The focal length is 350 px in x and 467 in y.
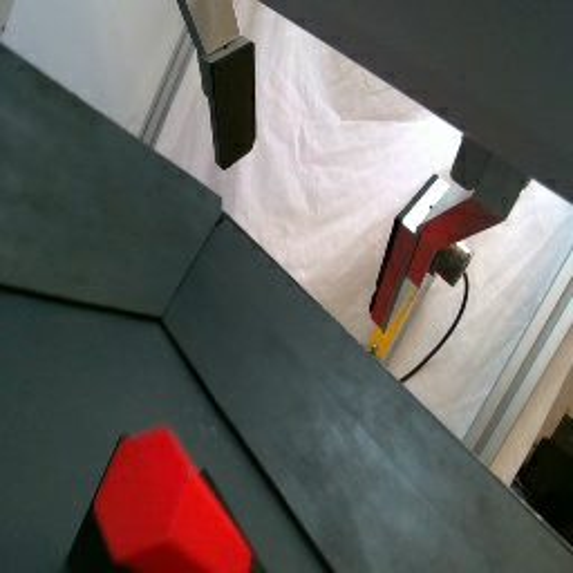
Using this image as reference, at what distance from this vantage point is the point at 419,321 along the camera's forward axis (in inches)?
22.67

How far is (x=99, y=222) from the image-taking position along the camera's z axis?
18.22 inches

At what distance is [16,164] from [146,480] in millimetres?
375

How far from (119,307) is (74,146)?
0.166 m

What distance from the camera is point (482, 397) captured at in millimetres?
510

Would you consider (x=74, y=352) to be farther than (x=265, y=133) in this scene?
No

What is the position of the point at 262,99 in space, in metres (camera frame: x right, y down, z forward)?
(-0.039, -0.329, 0.808)

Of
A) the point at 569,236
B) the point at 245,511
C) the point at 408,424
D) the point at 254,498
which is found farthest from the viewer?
the point at 569,236

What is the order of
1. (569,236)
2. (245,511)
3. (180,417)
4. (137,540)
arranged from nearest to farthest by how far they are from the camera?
(137,540) < (245,511) < (180,417) < (569,236)

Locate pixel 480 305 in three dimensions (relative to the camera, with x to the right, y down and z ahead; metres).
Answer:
(0.305, 0.019, 0.530)

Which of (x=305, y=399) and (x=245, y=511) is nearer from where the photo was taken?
(x=245, y=511)

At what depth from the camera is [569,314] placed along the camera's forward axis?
453 millimetres

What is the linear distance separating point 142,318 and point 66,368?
176mm

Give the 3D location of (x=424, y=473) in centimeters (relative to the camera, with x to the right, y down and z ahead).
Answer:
(17.0, 16.3, 41.0)

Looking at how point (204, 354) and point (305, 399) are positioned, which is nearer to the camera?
point (305, 399)

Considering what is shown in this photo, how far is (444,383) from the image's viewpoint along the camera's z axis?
21.15 inches

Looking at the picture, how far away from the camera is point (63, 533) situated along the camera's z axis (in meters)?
0.230

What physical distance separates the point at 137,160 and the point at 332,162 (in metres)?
0.351

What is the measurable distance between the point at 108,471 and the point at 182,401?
0.929 ft

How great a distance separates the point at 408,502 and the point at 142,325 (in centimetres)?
38.7

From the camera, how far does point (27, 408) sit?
28.4cm

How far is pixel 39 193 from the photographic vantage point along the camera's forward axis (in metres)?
0.403

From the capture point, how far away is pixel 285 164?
0.730 m
